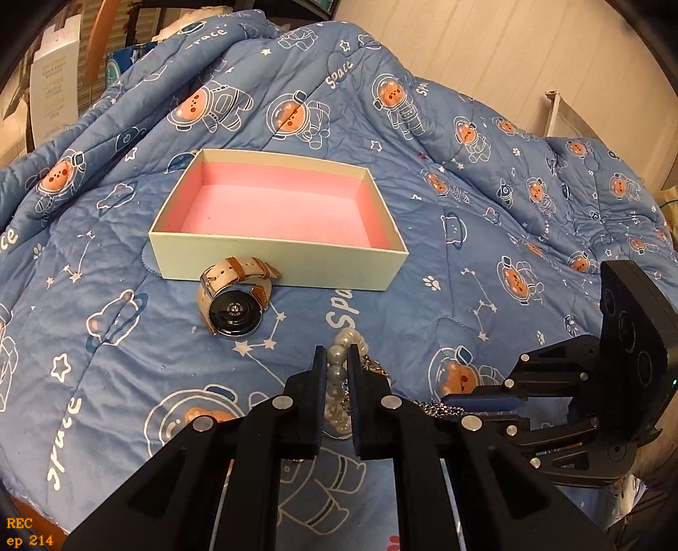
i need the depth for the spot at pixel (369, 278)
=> 0.219 m
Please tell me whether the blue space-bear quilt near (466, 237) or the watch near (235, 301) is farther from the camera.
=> the blue space-bear quilt
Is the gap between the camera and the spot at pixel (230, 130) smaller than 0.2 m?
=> no
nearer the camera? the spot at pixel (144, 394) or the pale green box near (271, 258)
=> the spot at pixel (144, 394)
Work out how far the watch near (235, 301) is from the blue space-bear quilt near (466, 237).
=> 0.312 m
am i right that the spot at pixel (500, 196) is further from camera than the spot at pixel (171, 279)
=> yes
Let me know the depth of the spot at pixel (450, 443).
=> 0.062 m
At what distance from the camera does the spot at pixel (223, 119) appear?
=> 0.271 m
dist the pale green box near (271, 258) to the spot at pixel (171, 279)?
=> 0.089 m
